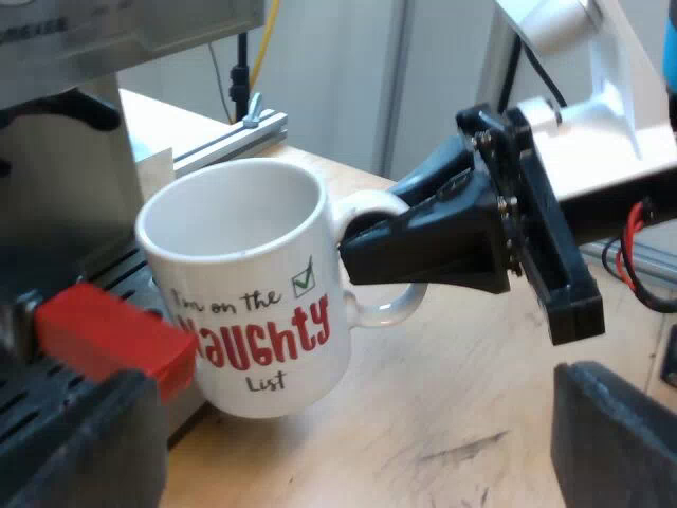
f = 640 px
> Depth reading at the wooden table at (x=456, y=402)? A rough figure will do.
It's roughly 45 cm from the lens.
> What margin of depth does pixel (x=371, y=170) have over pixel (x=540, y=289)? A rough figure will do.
Roughly 127 cm.
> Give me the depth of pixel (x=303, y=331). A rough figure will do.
Pixel (x=303, y=331) sits about 27 cm away.
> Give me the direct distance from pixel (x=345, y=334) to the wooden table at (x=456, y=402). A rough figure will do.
About 17 cm.
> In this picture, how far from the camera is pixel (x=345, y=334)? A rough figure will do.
Looks like 31 cm.
